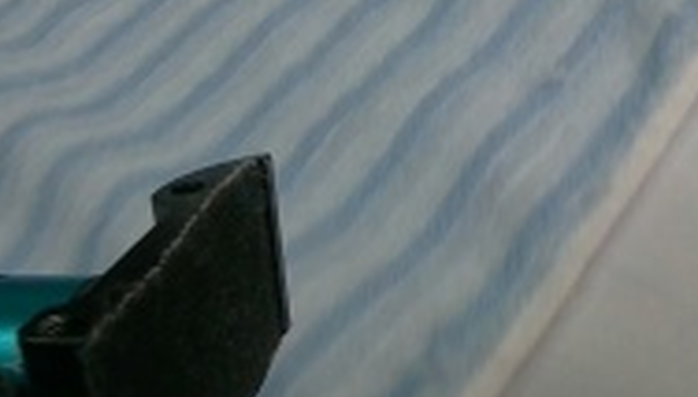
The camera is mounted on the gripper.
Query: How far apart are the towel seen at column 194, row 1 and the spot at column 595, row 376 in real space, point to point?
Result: roughly 15.0 cm
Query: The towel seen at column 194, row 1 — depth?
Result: roughly 23.0 cm
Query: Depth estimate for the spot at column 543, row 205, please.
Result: roughly 16.5 cm
